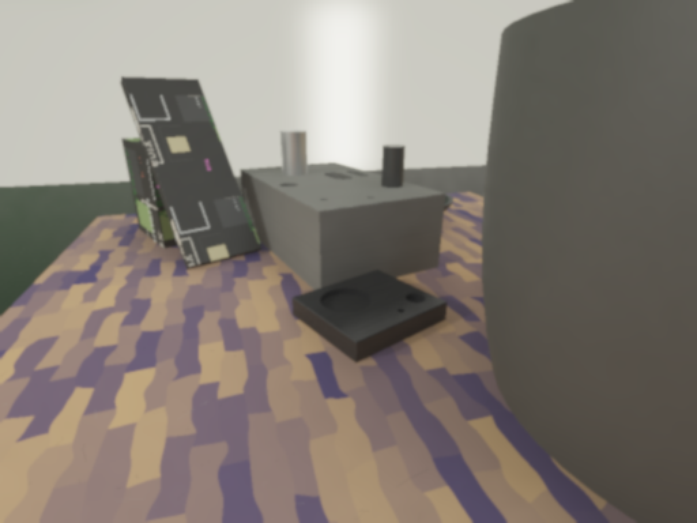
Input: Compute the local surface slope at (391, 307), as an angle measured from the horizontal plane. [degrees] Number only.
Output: 1
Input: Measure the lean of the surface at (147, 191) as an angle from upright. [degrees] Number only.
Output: 1
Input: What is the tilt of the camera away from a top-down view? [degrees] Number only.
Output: 68
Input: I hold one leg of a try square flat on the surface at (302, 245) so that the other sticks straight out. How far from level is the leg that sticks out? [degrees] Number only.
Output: 0
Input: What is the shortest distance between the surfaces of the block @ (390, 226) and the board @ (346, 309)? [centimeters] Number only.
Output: 0.4
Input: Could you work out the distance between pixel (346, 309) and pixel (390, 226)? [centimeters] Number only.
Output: 8.5
